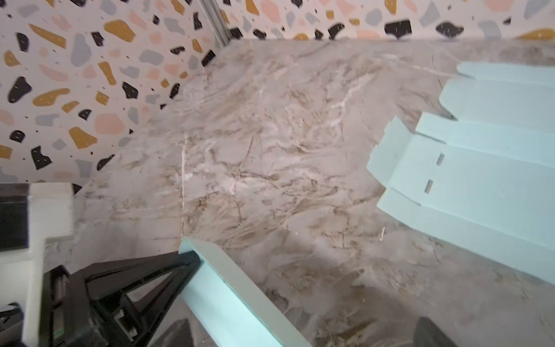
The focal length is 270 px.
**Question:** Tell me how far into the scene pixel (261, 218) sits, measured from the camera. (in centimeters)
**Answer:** around 39.6 cm

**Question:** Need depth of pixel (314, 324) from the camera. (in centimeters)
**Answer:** around 28.5 cm

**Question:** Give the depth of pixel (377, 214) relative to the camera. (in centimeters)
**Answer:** around 33.2 cm

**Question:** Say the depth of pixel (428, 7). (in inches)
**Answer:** around 19.8 in

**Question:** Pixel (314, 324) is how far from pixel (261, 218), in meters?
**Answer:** around 0.156 m

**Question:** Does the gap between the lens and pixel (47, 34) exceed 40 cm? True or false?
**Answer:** true

